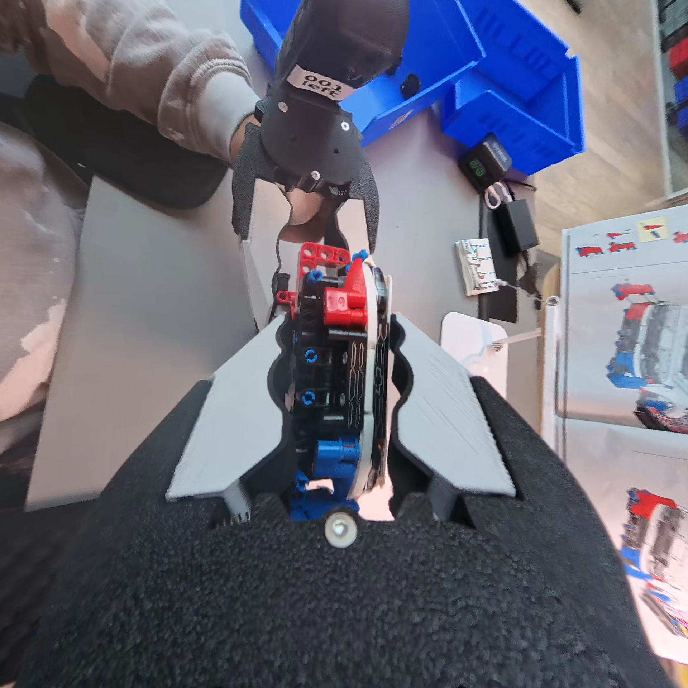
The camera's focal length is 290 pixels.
Comparing the black charger located at (515, 223) and point (295, 41), the smaller distance from the camera belongs to point (295, 41).
In the depth comparison of point (650, 427) and point (2, 411), the closer one is point (2, 411).
In camera coordinates, the instruction booklet located at (632, 335) has a depth of 312 millimetres.
Of point (66, 234) and point (373, 356), the one sitting further away is point (66, 234).
